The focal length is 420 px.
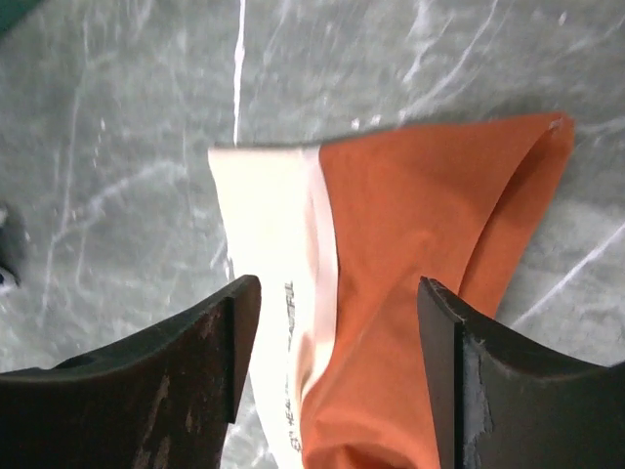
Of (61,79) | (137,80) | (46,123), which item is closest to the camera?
(137,80)

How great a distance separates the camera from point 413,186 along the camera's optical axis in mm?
197

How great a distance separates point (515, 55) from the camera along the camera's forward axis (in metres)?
0.167

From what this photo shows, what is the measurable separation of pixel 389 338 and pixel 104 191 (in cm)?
21.8

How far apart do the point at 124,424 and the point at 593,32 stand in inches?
7.63

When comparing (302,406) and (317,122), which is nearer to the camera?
(317,122)

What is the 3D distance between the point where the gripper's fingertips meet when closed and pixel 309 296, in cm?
11.1

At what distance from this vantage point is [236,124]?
9.44 inches

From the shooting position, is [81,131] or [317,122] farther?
[81,131]

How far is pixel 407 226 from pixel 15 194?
31.6cm

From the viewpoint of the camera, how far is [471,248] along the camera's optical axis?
7.43 inches

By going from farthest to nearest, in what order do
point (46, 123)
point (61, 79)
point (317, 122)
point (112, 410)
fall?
point (46, 123)
point (61, 79)
point (317, 122)
point (112, 410)

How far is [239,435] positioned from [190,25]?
28.7cm

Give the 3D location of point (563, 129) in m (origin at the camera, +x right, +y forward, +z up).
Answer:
(0.104, 0.165, 0.044)

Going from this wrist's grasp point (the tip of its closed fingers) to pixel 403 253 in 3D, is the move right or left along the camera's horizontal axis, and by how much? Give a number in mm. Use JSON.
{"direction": "right", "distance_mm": 37}

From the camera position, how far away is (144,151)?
27.7cm

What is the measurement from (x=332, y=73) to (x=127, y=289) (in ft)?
0.750

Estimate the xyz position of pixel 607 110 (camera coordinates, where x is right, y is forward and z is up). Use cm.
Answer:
(11.9, 15.9, 5.0)

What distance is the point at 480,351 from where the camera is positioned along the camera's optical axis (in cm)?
7.7

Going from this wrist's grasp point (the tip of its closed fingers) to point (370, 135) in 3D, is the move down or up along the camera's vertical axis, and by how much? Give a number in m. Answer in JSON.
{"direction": "up", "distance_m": 0.067}

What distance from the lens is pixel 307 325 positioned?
267mm

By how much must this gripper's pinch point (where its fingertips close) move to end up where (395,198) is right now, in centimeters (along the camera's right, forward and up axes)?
(3.1, 5.5, 3.5)

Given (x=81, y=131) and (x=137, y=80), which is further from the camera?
(x=81, y=131)

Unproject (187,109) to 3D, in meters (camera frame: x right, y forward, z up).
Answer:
(-0.071, 0.251, 0.072)

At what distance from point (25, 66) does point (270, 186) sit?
193mm

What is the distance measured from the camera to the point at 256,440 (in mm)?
329

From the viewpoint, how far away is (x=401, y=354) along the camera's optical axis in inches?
8.95
